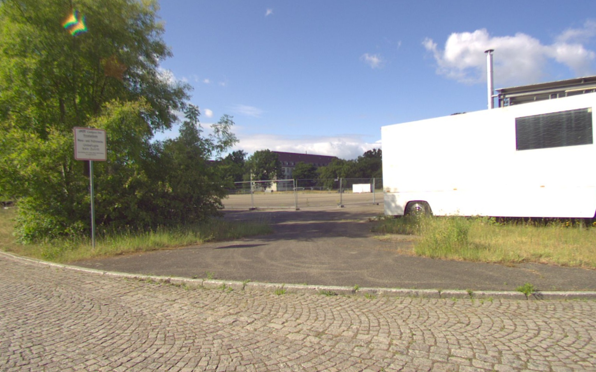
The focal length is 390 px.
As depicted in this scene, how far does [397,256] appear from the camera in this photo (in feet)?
26.9

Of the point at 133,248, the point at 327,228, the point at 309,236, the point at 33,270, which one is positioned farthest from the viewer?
the point at 327,228

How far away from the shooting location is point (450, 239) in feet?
26.1

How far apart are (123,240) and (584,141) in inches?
492

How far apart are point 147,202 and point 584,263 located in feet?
36.0

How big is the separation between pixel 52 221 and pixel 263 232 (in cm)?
605

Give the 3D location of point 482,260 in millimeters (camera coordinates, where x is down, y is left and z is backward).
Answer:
(1358, -3469, -7374)

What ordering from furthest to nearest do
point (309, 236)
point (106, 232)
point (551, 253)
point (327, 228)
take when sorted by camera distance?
point (327, 228), point (309, 236), point (106, 232), point (551, 253)

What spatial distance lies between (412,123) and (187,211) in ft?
27.4

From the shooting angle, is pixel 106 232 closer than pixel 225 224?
Yes

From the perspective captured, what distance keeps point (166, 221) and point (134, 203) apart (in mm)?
1292

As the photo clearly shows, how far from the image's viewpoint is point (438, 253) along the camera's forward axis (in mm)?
7873

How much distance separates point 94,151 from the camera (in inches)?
367

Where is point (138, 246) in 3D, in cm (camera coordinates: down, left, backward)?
(149, 401, -967)

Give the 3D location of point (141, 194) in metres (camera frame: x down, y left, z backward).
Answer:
(0.23, 4.31, -10.58)

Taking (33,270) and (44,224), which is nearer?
(33,270)

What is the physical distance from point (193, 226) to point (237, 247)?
8.76 feet

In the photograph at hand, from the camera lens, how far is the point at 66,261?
8.40 metres

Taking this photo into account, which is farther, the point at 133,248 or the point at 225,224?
the point at 225,224

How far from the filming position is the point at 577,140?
423 inches

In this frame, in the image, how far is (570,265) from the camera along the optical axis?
6.71m

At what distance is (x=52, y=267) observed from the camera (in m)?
8.08

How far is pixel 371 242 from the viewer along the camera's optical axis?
10406 millimetres
